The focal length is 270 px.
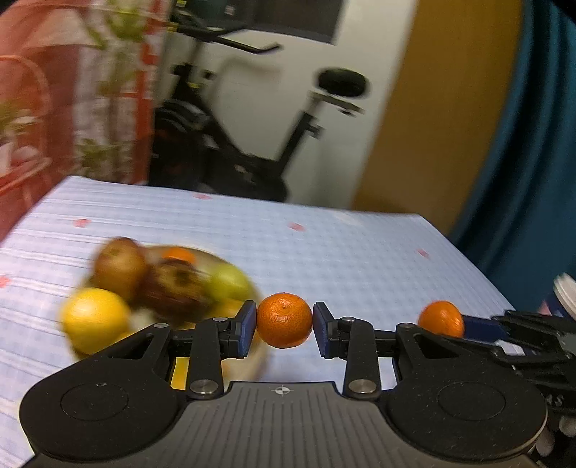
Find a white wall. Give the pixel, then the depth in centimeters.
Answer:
(274, 94), 118.4 centimeters

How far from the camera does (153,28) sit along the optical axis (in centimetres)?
69.7

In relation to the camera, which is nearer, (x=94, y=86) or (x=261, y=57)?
(x=94, y=86)

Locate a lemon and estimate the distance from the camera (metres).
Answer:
(94, 317), 0.150 metres

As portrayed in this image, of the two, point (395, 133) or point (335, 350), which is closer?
point (335, 350)

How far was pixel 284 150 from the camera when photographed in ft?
3.336

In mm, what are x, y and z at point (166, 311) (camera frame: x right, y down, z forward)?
(-100, 58, 201)

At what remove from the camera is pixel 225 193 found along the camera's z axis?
1.200 m

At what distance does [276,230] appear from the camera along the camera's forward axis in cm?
42.9

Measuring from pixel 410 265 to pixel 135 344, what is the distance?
0.453 m

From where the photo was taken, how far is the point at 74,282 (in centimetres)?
22.8

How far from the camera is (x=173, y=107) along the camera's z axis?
1.012 meters

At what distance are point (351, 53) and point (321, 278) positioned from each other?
1.167 m

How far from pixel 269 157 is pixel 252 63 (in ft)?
1.691

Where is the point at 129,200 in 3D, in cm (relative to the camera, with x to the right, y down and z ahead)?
(-26.9, -7.0, 39.7)

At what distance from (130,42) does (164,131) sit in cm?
48.5

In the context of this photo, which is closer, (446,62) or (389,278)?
(389,278)

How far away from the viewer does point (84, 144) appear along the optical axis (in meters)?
0.683

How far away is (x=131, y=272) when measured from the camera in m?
0.203
